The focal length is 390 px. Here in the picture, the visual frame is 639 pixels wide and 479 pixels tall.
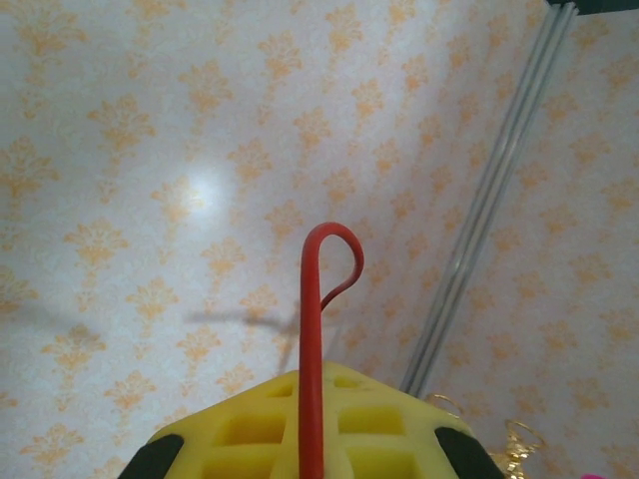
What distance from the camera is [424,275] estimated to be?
2.442 feet

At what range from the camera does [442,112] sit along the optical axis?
24.43 inches

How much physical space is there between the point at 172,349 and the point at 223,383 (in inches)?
4.14

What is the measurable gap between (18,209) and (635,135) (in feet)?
2.634

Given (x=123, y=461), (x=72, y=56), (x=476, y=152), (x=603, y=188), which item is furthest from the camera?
(x=476, y=152)

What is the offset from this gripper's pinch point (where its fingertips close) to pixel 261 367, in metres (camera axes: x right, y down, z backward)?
(-0.081, 0.156, -0.494)

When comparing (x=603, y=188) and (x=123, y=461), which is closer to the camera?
(x=123, y=461)

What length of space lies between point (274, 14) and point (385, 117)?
212 mm

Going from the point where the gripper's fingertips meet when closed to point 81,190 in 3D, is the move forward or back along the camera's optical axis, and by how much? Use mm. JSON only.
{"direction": "forward", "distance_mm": 279}

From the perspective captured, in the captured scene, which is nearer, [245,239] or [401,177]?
[245,239]

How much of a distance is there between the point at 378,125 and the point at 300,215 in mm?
172

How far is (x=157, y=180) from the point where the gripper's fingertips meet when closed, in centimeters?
37.0

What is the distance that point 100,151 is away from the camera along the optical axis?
1.217ft

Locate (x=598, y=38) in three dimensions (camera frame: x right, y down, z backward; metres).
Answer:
(0.469, -0.334, -0.643)

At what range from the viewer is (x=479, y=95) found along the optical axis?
65.7 centimetres

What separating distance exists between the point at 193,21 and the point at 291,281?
0.339 metres

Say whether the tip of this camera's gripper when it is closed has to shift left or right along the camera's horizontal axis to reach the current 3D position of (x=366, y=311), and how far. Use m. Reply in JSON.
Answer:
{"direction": "right", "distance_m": 0.090}

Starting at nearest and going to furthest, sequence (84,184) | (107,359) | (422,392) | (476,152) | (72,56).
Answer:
(72,56) → (84,184) → (107,359) → (476,152) → (422,392)

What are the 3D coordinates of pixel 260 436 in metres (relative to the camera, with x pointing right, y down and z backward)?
(-0.010, 0.036, -0.072)

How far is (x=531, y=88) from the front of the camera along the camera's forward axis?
69.6 cm

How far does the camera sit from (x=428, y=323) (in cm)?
79.6

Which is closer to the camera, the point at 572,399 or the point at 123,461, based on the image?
the point at 123,461

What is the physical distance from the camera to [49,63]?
32.8cm

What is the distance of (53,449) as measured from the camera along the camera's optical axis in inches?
17.44

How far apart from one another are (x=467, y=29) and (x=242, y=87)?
38.3cm

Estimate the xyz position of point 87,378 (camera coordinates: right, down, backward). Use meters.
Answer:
(-0.256, 0.156, -0.439)

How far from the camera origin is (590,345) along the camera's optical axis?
0.608m
